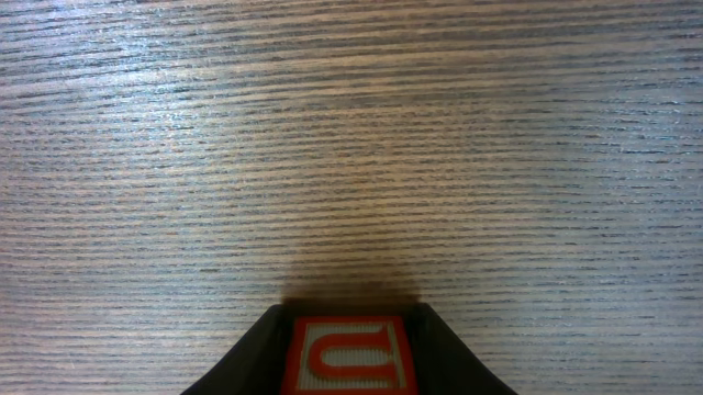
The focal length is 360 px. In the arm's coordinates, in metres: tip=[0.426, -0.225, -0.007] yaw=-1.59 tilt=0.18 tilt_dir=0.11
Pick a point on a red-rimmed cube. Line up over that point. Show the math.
Red-rimmed cube: at (349, 358)
Going straight down, the gripper lands at: (348, 324)
Error right in the image ≈ 0.001 m
Error up in the image ≈ 0.001 m
Image right, in the arm's axes = (cos(yaw), sin(yaw)) = (cos(-1.59), sin(-1.59)) = (-0.019, -1.000)
Image up, in the arm's axes = (-sin(yaw), cos(yaw)) = (1.000, -0.019)
Move = error right × image right + error up × image up = 0.001 × (-0.019, -1.000) + 0.001 × (1.000, -0.019) = (0.001, -0.001) m
Target = tip + move = (0.426, -0.225) + (0.001, -0.001) = (0.427, -0.226) m
Distance to move = √(0.001² + (-0.001)²) = 0.001 m
Already lined up (within 0.02 m)? 0.001 < 0.02, so yes
